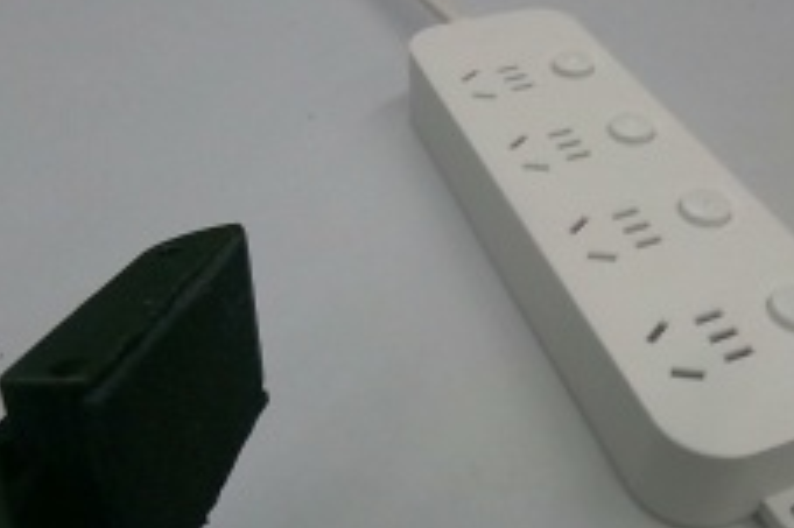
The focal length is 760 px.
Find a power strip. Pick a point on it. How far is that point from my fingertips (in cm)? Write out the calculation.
Where the fingertips would meet: at (523, 271), depth ≈ 10.8 cm
Power strip: at (634, 243), depth ≈ 20.6 cm
Forward = object depth − fingertip depth = 20.6 − 10.8 = 9.8 cm
Right of the fingertips ≈ 3.5 cm
Down from the fingertips ≈ -1.2 cm
Straight-line distance = √(forward² + right² + down²) = √(9.8² + 3.5² + (-1.2)²) = 10.5 cm
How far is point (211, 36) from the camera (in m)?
0.351
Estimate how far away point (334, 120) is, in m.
0.302
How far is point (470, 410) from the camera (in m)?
0.205
